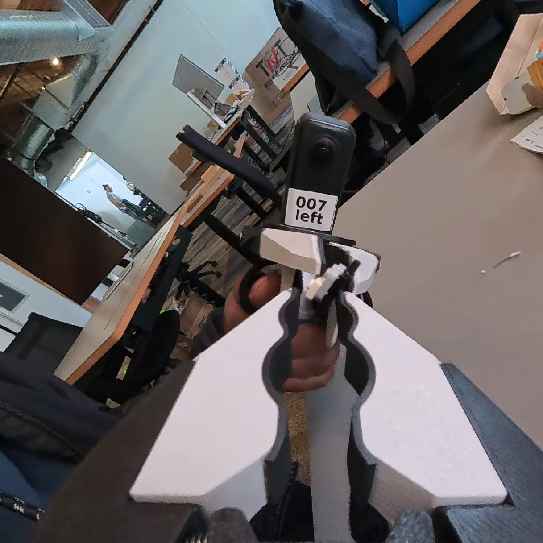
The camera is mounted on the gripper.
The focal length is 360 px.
Tell me the distance between the camera and pixel (467, 107). Answer in centimetres. Digits only.
46.1
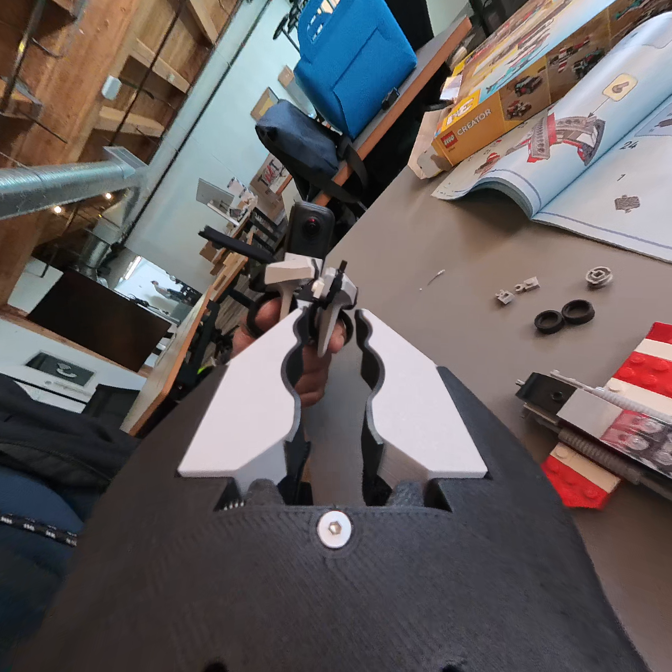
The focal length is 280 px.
Tell me the distance between the camera and pixel (342, 139). Answer in centimetres. Digits only.
102.6
